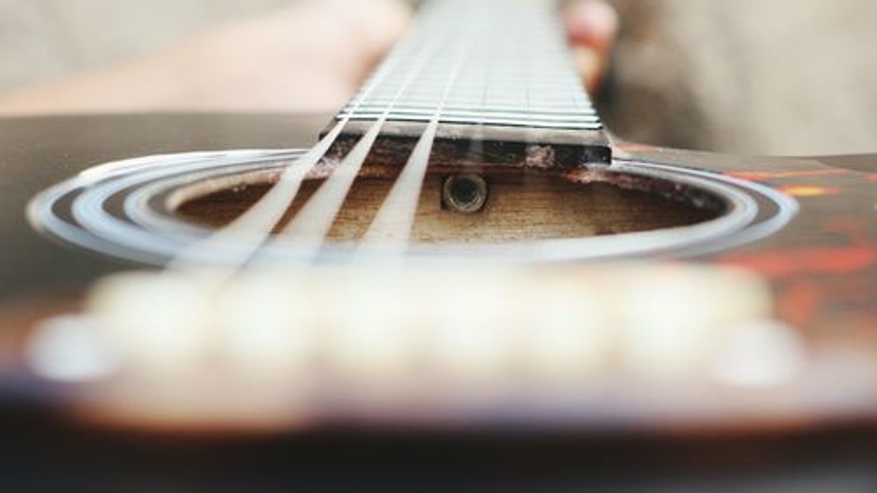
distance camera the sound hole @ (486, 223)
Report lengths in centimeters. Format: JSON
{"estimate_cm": 29.9}

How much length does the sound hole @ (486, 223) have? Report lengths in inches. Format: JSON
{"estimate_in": 4.0}

